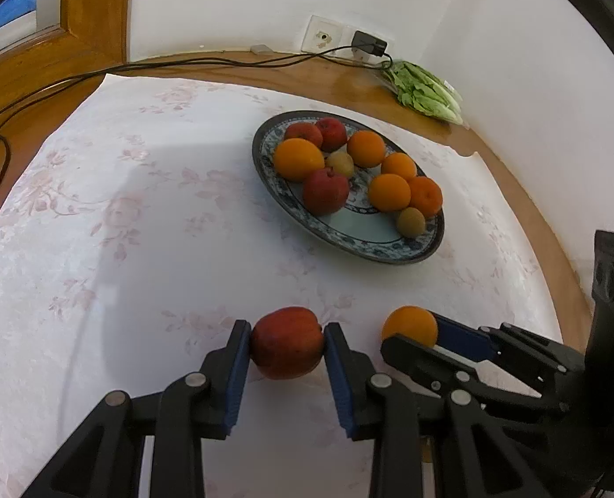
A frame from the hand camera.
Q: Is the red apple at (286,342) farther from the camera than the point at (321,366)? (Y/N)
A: N
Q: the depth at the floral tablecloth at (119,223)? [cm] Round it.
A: 14 centimeters from the camera.
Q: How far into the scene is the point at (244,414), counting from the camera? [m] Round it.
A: Depth: 0.11 meters.
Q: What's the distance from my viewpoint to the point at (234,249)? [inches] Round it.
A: 6 inches from the camera.
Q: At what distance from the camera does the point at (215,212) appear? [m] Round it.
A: It's about 0.17 meters away.
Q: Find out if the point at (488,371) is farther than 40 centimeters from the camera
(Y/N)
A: N
